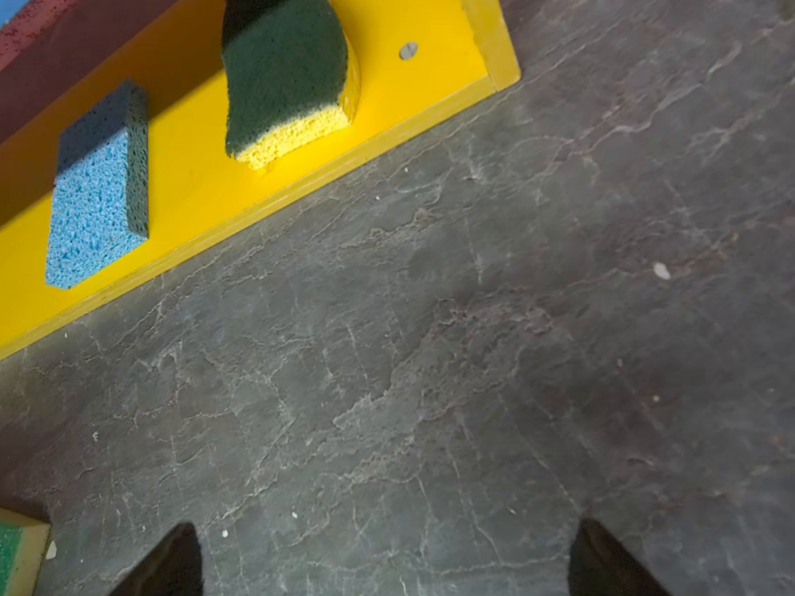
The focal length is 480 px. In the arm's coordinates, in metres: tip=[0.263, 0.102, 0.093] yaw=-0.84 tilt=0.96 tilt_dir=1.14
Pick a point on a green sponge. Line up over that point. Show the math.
Green sponge: pixel (288, 52)
Where the gripper would land: (500, 530)
Error right in the picture ~ -0.073 m
Error up in the picture ~ 0.194 m
Picture right, in the arm's axes = (cos(yaw), sin(yaw)) = (cos(-0.84), sin(-0.84)) = (0.667, -0.745)
Picture up, in the arm's axes = (-sin(yaw), cos(yaw)) = (0.745, 0.667)
Move = error right * picture right + error up * picture up = -0.073 * (0.667, -0.745) + 0.194 * (0.745, 0.667) = (0.096, 0.184) m
New position = tip + move = (0.263, 0.102) + (0.096, 0.184) = (0.359, 0.286) m
Distance to move = sqrt(0.096**2 + 0.184**2) = 0.208 m
Already lined up (within 0.02 m)? 0.208 >= 0.02, so no
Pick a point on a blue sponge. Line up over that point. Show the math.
Blue sponge: pixel (98, 224)
Where the gripper would land: (500, 530)
Error right in the picture ~ -0.221 m
Error up in the picture ~ 0.148 m
Picture right, in the arm's axes = (cos(yaw), sin(yaw)) = (cos(-0.84), sin(-0.84)) = (0.667, -0.745)
Picture up, in the arm's axes = (-sin(yaw), cos(yaw)) = (0.745, 0.667)
Move = error right * picture right + error up * picture up = -0.221 * (0.667, -0.745) + 0.148 * (0.745, 0.667) = (-0.037, 0.263) m
New position = tip + move = (0.263, 0.102) + (-0.037, 0.263) = (0.226, 0.365) m
Distance to move = sqrt((-0.037)**2 + 0.263**2) = 0.266 m
Already lined up (within 0.02 m)? 0.266 >= 0.02, so no
